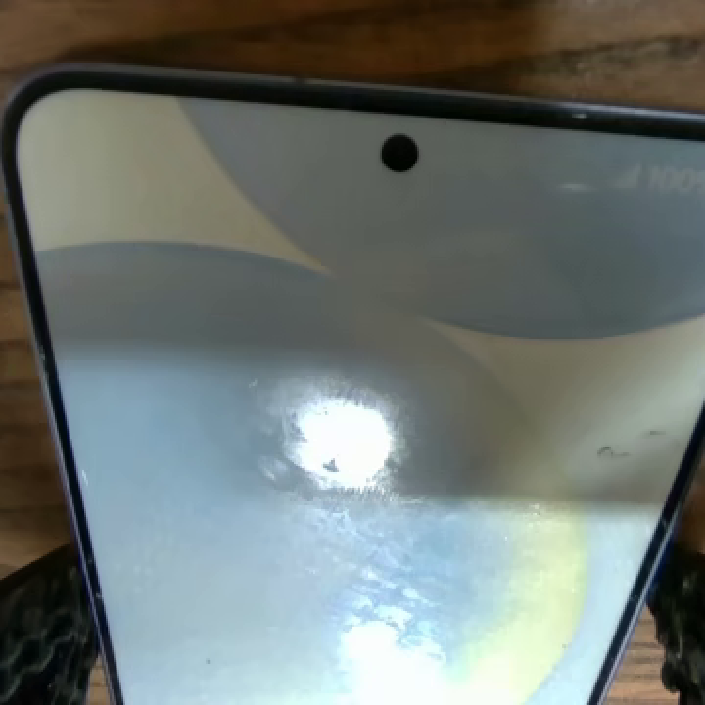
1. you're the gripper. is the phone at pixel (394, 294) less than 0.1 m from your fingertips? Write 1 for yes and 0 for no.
1
